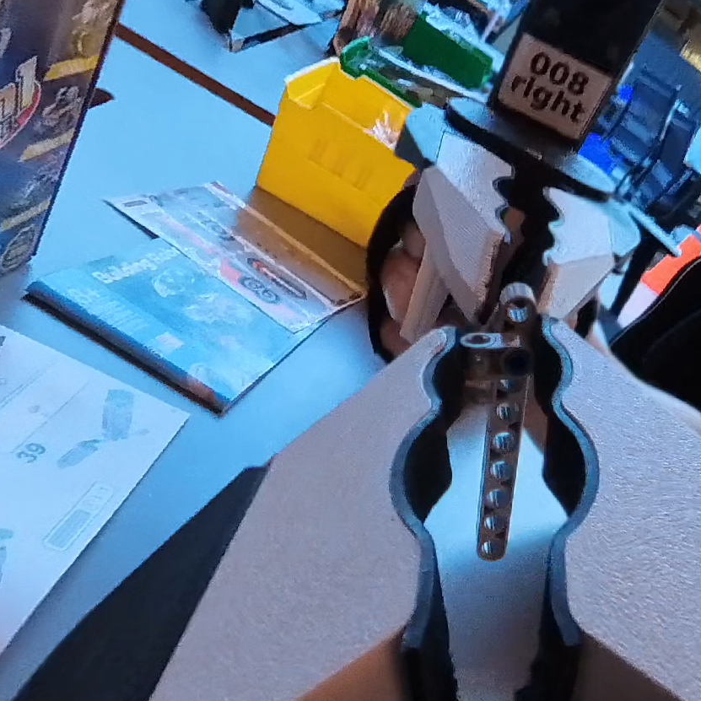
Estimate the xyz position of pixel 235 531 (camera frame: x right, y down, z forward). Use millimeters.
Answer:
(-13, 23, 89)

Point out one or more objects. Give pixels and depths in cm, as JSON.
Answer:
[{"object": "yellow bin", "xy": [326, 153], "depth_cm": 65.8}, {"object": "booklet", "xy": [186, 302], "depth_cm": 48.5}]

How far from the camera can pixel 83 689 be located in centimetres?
7.2

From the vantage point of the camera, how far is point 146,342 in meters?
0.430

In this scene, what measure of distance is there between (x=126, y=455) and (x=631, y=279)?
5.108ft

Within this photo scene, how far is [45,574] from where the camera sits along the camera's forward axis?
11.49 inches

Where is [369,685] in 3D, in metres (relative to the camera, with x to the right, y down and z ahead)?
(0.002, 0.034, 0.068)

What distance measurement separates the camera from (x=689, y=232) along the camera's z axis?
438.7 cm

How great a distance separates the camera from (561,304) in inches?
6.61

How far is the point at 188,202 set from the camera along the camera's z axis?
1.981 feet

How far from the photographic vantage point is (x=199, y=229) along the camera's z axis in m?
0.573

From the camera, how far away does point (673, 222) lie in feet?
14.835
